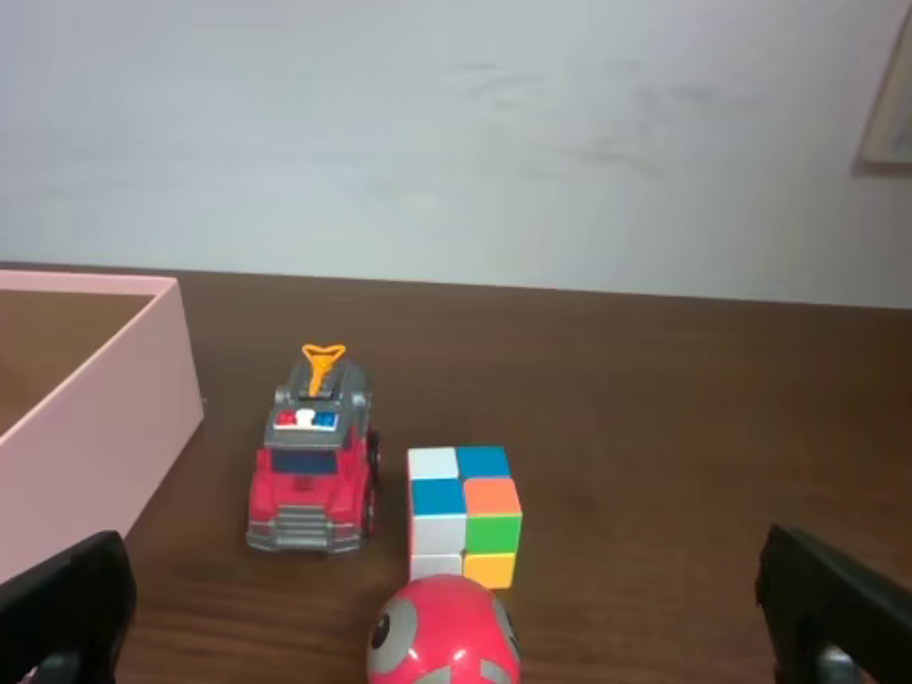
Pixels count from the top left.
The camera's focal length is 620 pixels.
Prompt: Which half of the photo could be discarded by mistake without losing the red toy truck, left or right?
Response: right

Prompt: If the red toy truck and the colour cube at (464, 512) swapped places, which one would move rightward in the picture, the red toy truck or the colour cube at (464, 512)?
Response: the red toy truck

